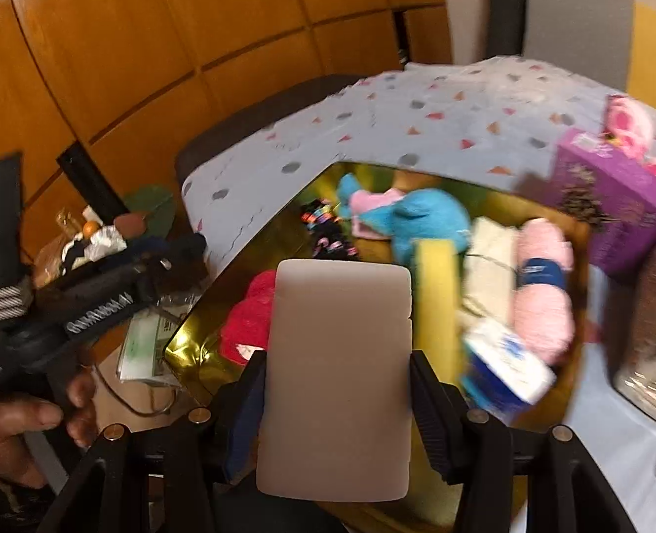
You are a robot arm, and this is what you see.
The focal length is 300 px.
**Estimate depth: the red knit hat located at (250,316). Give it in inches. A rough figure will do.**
Looks like 9 in.

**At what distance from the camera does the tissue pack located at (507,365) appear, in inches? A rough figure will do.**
Roughly 5 in.

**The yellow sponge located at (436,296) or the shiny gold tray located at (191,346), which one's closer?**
Looks like the yellow sponge.

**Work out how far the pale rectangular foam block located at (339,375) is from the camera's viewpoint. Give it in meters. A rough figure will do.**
I'd say 0.10 m.

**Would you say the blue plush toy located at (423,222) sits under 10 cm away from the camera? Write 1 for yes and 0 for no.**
0

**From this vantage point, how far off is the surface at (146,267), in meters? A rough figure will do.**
The depth is 0.12 m.

